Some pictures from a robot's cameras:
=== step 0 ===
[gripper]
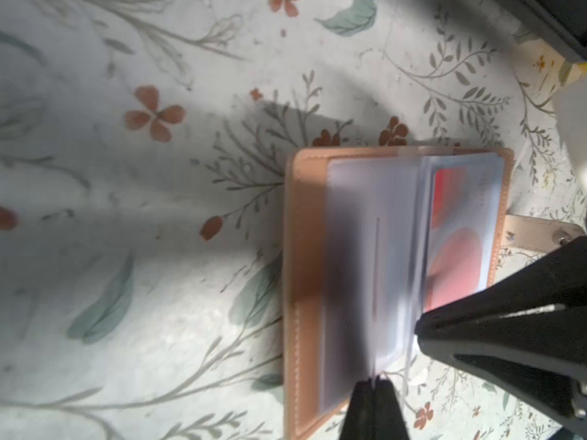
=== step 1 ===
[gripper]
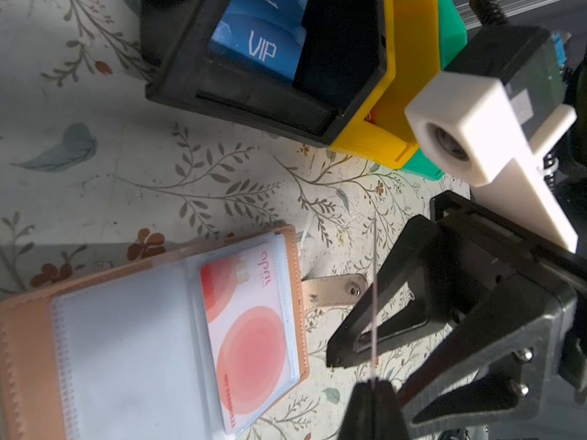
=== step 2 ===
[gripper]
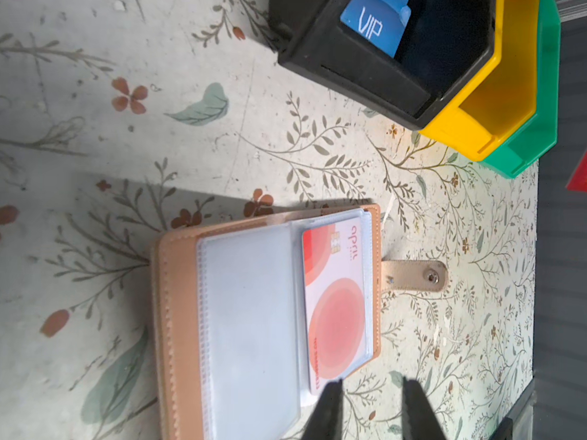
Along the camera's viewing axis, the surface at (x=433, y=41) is 20.9 cm out.
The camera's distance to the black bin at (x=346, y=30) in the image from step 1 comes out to 22.2 cm.
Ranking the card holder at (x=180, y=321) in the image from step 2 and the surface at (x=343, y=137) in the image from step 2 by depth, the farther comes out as the surface at (x=343, y=137) in the image from step 2.
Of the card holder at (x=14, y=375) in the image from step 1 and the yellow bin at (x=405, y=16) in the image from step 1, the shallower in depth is the card holder.
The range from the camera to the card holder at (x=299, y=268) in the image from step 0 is 12.4 cm.
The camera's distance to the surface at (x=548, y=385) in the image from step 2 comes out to 60.8 cm.
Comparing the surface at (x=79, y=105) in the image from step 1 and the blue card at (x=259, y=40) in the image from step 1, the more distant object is the blue card at (x=259, y=40) in the image from step 1.
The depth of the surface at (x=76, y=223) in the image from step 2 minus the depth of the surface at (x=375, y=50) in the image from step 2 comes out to -2.9 cm.
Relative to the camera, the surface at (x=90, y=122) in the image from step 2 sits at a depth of 13.3 cm.
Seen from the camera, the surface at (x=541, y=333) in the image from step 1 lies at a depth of 10.5 cm.
